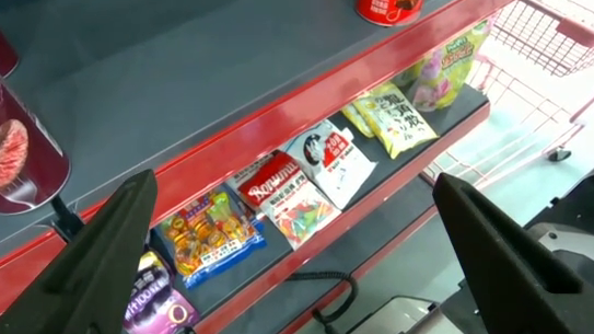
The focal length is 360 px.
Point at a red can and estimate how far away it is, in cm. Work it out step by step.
Position in the image: (382, 14)
Opposite edges: (357, 11), (419, 11)
Apparent span = 419 - 357 = 62 px
Real span ~ 6.1 cm
Distance from the camera = focal length * real span / apparent span = 360 * 6.1 / 62 = 35.4 cm
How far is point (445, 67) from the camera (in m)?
0.785
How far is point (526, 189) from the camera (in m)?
1.319
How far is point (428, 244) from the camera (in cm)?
125.1
